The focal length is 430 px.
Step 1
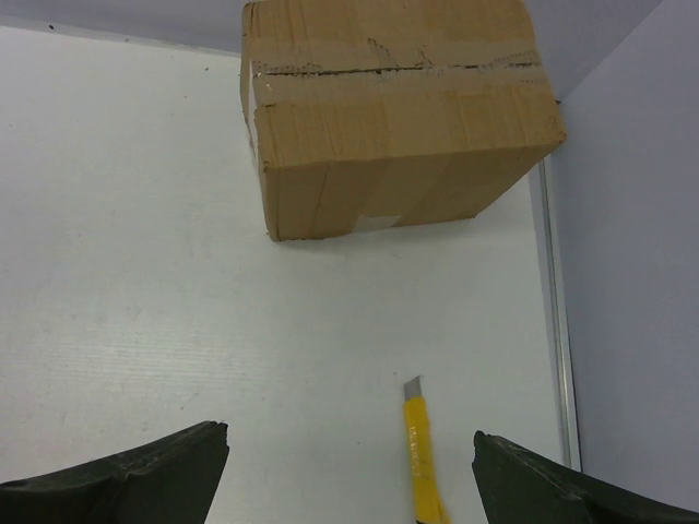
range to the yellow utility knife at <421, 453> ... 16 inches
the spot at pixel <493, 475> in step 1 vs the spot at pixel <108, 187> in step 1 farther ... the spot at pixel <108, 187> in step 1
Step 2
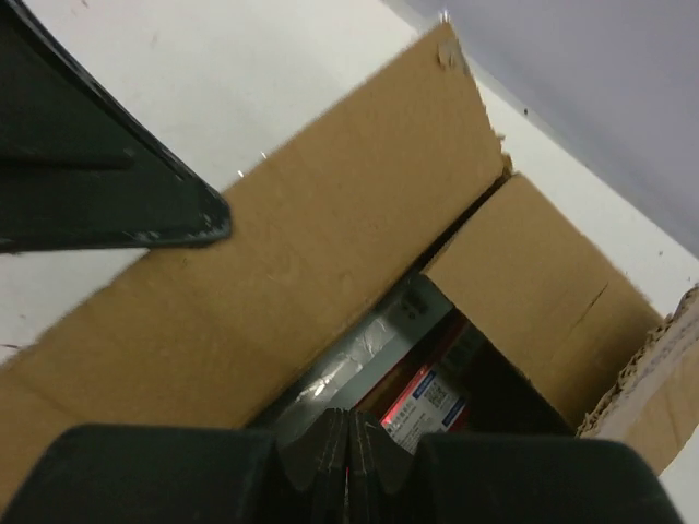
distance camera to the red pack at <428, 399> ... 12 inches
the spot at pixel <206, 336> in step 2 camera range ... 6 inches
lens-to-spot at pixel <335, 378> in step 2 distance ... 12 inches
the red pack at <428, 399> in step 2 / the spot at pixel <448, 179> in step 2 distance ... 8 inches
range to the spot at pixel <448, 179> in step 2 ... 7 inches
